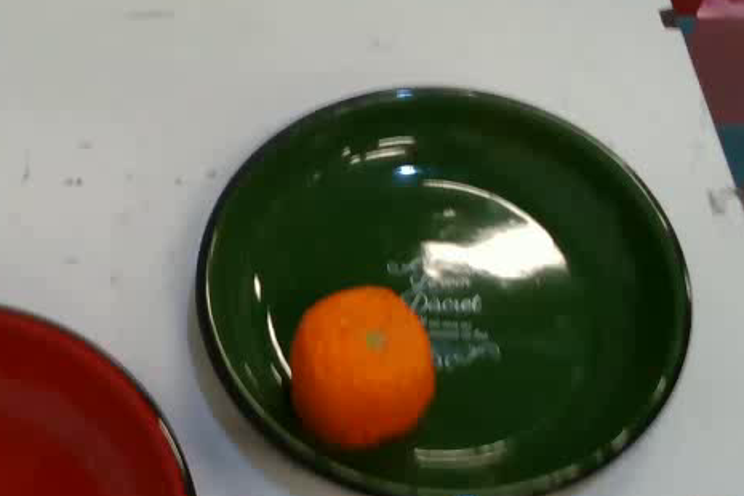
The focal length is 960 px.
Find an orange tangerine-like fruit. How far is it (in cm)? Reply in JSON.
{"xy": [362, 367], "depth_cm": 40.2}
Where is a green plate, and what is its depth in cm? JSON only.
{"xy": [536, 258], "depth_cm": 48.2}
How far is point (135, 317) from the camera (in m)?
0.470
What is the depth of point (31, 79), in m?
0.544
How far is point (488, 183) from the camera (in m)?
0.501
